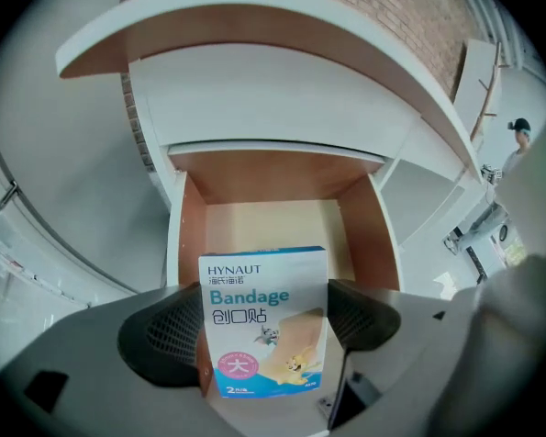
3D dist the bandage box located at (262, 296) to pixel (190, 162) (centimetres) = 14.9
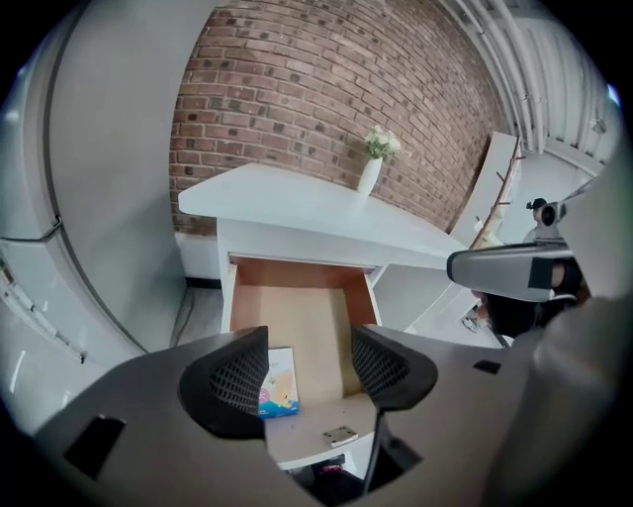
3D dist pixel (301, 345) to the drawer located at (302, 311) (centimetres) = 7.3
